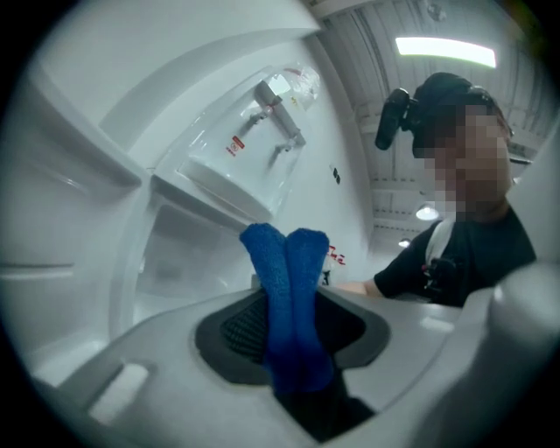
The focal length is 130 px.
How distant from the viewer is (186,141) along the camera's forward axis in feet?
0.57

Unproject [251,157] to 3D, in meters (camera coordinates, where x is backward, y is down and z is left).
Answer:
(-0.315, -0.171, 0.082)

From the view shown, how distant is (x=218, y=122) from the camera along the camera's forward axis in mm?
222

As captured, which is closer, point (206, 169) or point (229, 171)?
point (206, 169)

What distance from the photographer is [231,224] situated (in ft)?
1.00

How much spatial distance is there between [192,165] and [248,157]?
156mm

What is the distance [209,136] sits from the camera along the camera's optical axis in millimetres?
218

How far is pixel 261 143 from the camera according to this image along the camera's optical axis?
0.33 m

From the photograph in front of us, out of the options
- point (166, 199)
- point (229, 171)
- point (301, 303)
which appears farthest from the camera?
point (229, 171)

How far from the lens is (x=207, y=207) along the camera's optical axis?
238mm

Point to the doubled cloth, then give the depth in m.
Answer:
(289, 298), 0.087 m

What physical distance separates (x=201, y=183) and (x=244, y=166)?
132mm

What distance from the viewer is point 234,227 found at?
313 mm

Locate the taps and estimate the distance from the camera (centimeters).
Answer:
[265,115], 26.3 centimeters

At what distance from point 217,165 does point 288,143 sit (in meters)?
0.22

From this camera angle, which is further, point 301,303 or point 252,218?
point 252,218

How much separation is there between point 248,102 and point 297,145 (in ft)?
0.74

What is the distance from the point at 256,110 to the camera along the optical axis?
0.29 meters

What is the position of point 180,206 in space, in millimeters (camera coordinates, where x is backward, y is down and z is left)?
(-218, -34, 199)
